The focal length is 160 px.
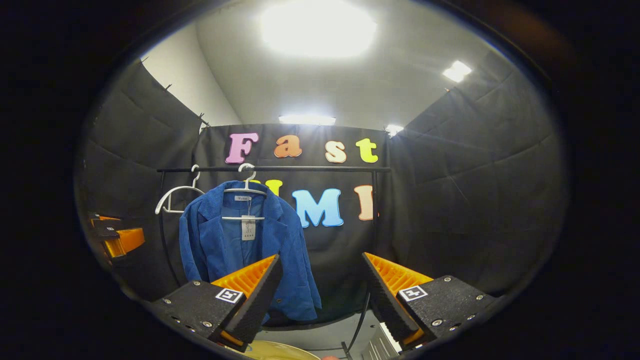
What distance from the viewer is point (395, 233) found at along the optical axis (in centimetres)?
104.7

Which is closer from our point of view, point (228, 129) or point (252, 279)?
point (252, 279)

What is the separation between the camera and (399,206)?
1.084m

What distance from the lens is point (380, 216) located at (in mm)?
1125

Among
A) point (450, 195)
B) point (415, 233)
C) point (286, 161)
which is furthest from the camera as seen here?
point (286, 161)

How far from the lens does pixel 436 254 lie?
681mm

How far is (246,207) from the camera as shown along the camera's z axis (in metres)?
0.448

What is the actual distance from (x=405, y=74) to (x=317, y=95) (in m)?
1.468

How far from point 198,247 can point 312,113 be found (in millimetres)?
3002

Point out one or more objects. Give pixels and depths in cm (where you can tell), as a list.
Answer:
- hamper (280, 349)
- white hanger (245, 189)
- black rail (270, 169): 46.5 cm
- blue corduroy jacket (219, 245): 32.2 cm

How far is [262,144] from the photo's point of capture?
1209 millimetres

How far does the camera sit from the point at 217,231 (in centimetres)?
33.1

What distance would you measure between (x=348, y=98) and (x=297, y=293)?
2.850 m

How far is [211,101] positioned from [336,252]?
277.3cm

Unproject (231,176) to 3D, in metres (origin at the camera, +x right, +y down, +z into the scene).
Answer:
(-0.701, -0.061, 1.119)

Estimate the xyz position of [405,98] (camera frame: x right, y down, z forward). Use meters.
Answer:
(1.442, -1.657, 2.116)

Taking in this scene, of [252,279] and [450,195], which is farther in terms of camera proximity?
[450,195]

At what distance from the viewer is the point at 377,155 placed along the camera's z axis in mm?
1308
